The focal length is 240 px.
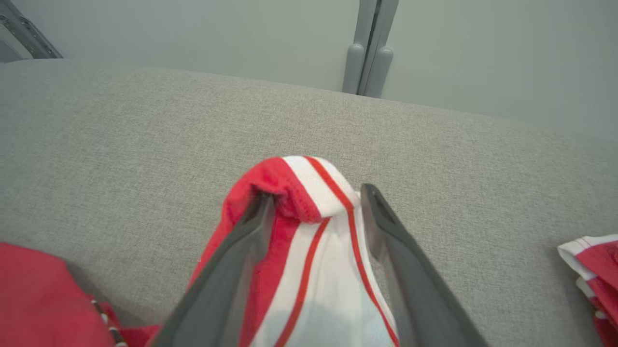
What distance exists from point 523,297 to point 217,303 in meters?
0.23

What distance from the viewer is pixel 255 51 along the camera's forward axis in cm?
64.3

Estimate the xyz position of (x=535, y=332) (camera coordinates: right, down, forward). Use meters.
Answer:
(0.168, 0.119, 0.163)

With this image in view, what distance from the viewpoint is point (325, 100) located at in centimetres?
29.4

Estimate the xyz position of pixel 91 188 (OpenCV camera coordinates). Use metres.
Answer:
(-0.203, 0.015, 0.214)

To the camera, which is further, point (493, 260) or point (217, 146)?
point (217, 146)

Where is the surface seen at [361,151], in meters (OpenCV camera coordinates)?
(0.055, -0.022, 0.246)

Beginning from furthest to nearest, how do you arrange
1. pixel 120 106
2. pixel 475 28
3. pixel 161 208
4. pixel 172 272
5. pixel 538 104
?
1. pixel 538 104
2. pixel 475 28
3. pixel 120 106
4. pixel 161 208
5. pixel 172 272

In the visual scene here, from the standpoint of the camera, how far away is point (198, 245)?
0.620 ft

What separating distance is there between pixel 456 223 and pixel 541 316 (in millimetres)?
89

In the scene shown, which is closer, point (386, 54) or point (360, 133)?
point (360, 133)

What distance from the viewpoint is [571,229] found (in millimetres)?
206

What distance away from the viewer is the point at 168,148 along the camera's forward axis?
9.44 inches

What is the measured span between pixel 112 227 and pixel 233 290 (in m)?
0.20

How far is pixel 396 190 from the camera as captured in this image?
221 mm

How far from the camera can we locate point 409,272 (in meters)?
0.07

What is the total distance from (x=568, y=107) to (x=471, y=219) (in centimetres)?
67.5

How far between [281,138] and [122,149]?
0.16 metres

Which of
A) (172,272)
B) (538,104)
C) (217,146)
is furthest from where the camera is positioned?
(538,104)

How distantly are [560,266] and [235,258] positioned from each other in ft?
0.88

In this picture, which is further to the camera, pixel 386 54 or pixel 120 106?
pixel 386 54

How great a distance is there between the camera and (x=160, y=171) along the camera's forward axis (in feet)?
0.74

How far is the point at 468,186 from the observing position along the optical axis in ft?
0.74
